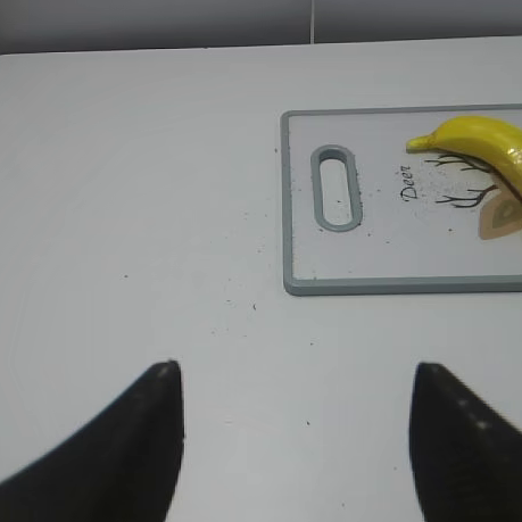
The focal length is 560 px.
Q: Given the gripper's current pointing direction, how far ahead of the fingertips is the board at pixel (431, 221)? Tell me briefly.
A: Estimated 33.7 centimetres.
Q: Tell me the distance from the camera to the banana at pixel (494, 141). Tell me briefly.
A: 47.8 centimetres.
Q: What left-right shift would put the TCP in line with the board? Answer in a sentence.
A: I'd say 11.4 centimetres right.
